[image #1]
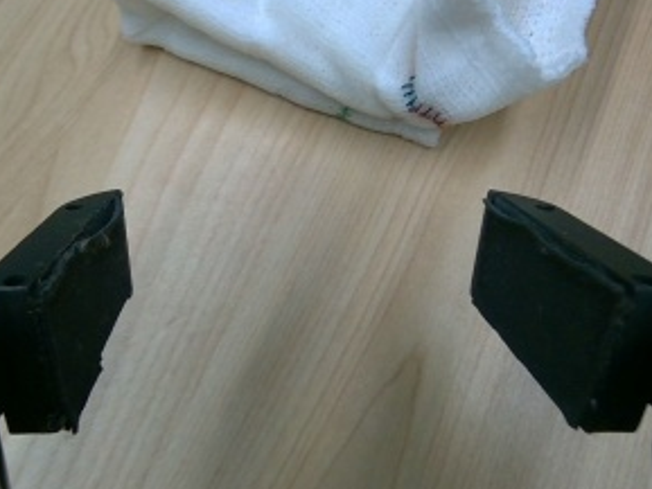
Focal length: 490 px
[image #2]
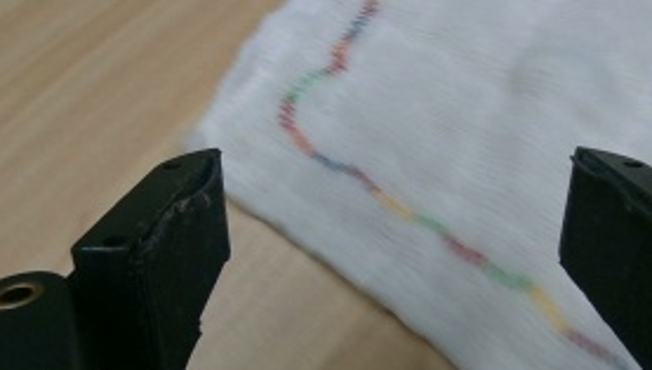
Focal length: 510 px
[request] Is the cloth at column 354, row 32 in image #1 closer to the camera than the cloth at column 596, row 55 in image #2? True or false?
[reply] true
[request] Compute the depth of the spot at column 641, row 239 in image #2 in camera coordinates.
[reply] 80 mm
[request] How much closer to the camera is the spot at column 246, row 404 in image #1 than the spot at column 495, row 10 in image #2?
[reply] 60 mm
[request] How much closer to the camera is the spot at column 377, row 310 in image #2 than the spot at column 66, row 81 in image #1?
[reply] 30 mm
